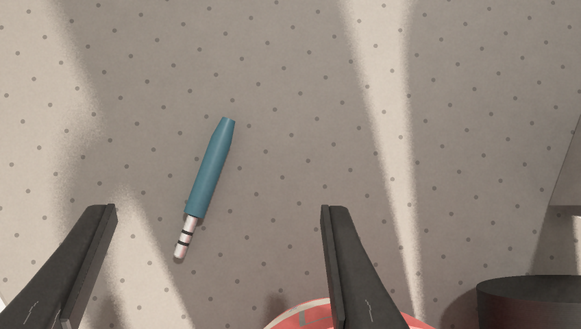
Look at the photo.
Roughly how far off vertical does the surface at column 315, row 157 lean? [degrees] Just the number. 90
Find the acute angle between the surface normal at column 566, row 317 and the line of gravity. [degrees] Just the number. 27
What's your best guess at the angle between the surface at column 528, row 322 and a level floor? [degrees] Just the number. 50
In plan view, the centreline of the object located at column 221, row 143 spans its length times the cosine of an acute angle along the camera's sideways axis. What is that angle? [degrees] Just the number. 71
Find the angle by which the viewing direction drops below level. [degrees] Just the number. 85
